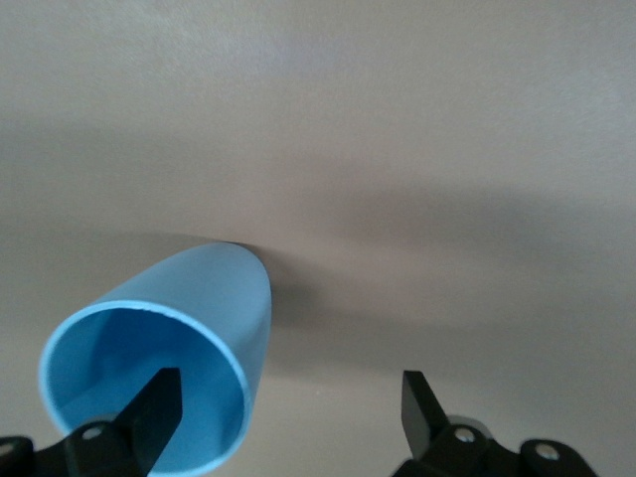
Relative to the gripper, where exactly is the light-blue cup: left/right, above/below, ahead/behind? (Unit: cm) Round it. 3 left, 4 up, 3 back
